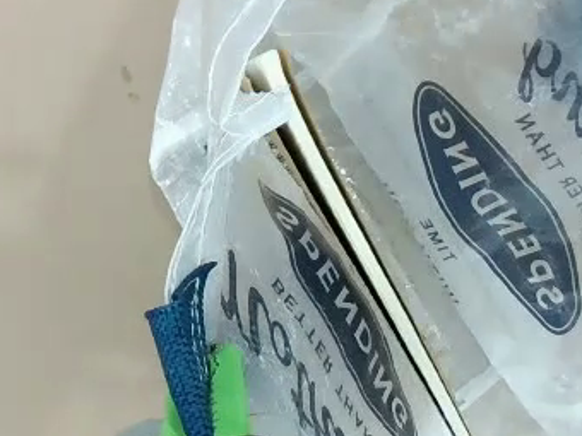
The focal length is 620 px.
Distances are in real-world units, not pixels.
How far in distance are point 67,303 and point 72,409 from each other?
0.209 ft

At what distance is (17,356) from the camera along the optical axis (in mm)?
327

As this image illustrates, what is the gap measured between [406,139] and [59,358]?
0.766ft

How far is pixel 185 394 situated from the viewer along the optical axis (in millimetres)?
119

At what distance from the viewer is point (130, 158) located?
0.34 m

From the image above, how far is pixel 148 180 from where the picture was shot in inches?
13.47

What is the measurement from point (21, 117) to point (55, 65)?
35mm

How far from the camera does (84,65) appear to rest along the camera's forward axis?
0.33 m

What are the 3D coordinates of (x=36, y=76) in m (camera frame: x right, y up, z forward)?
(-0.142, 0.081, 0.324)

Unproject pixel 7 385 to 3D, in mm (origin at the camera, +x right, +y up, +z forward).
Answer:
(-163, -98, 325)

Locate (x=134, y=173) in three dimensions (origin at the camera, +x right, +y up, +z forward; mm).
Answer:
(-88, 25, 340)

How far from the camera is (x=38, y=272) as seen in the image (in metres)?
0.33

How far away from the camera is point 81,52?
0.33m

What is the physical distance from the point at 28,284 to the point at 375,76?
0.23 metres

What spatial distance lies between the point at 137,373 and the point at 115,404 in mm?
23

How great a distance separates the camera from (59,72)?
327 millimetres

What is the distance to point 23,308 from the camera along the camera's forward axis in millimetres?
327
